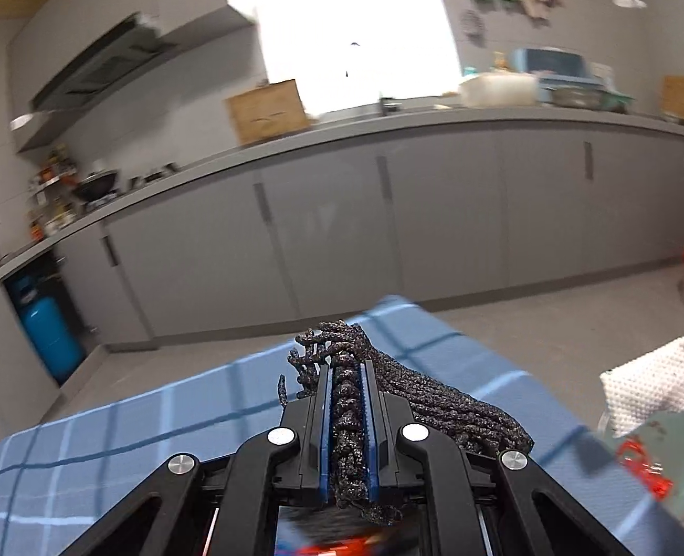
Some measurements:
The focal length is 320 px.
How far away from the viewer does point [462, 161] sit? Depth: 99.7 centimeters.
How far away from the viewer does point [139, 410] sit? Depth: 35.9 centimeters.
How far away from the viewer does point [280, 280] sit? Depth: 124.1 centimeters.
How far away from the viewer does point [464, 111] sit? Depth: 91.0 centimeters.
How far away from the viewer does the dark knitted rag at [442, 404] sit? Depth: 12.6 centimeters.
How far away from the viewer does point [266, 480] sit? Depth: 6.0 centimeters.
